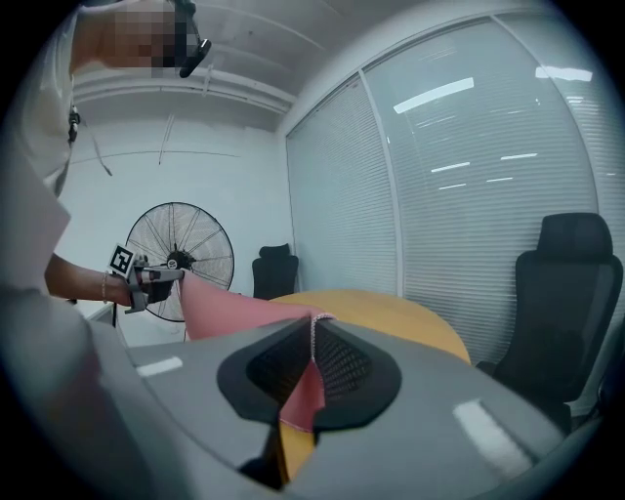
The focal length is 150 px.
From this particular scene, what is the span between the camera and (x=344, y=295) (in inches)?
35.56

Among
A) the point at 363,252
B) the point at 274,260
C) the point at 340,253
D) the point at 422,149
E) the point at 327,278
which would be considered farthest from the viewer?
the point at 274,260

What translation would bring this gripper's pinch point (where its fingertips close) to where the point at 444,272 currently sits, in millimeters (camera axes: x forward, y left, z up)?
(481, -657, -83)

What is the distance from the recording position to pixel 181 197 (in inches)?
44.01

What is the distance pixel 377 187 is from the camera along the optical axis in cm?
83.2

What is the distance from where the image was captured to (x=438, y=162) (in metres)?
0.541

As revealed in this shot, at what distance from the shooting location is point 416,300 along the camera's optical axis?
2.309 ft

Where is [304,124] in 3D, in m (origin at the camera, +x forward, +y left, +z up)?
(1.292, 0.112, 1.282)

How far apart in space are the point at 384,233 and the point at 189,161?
6.368 feet

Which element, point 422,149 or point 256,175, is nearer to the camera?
point 422,149

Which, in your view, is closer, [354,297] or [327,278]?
[354,297]

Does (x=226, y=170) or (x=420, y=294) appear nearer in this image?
(x=420, y=294)

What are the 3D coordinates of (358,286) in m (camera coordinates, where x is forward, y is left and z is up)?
(1.016, -0.319, -0.296)

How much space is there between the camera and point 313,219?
1330 millimetres

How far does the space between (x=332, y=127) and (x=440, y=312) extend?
150.6 cm

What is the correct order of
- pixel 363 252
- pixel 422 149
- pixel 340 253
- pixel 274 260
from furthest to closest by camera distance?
pixel 274 260 > pixel 340 253 > pixel 363 252 > pixel 422 149

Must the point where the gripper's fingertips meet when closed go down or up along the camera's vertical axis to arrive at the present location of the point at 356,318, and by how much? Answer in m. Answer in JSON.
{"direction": "down", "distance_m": 0.278}

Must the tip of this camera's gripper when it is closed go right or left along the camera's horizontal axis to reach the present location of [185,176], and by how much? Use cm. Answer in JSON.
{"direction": "left", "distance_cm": 131.7}

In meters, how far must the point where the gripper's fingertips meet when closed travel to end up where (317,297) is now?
0.852

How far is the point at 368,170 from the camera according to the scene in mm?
859

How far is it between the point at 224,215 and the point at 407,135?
1692mm

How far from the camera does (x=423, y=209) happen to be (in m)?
0.646

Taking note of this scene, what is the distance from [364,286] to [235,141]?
82.07 inches

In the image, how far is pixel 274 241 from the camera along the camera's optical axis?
5.687ft

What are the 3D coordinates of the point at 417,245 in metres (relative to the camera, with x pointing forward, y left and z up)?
(0.690, -0.547, 0.001)

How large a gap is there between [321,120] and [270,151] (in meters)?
0.886

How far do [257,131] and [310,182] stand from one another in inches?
47.58
